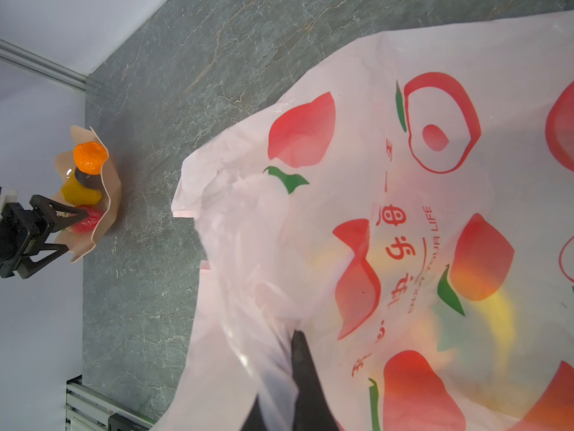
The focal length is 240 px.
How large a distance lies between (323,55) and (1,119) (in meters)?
0.717

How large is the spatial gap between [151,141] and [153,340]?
1.073 feet

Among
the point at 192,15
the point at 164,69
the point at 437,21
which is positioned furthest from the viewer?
the point at 164,69

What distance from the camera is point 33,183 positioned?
56.0 centimetres

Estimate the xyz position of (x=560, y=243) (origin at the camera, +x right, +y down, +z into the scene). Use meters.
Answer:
(0.191, 0.018, 0.171)

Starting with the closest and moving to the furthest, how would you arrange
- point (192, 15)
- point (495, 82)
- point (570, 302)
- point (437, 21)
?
point (570, 302) → point (495, 82) → point (437, 21) → point (192, 15)

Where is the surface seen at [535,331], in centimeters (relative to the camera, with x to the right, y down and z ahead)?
(17.1, 7.5, 17.0)

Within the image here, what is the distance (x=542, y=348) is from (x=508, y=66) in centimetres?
19.6

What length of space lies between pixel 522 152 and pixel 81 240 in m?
0.661

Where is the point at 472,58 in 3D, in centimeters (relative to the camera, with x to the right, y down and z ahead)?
(15.6, -12.3, 20.3)

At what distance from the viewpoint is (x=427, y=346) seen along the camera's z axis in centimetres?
19.3

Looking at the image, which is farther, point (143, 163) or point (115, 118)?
point (115, 118)

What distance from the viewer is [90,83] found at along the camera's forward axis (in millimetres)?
600

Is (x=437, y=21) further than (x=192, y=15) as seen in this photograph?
No

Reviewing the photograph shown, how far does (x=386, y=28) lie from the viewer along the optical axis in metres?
0.242

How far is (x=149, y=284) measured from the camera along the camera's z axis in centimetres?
42.2

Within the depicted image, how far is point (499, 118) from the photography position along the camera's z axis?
0.630 ft

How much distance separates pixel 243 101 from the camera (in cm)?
33.3

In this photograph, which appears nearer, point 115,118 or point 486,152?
point 486,152

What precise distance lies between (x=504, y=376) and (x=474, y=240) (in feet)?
0.292

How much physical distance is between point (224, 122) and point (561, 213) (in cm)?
35.7

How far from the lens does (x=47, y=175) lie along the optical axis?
58.3 centimetres

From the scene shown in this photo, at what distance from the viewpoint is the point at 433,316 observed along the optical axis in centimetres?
19.6
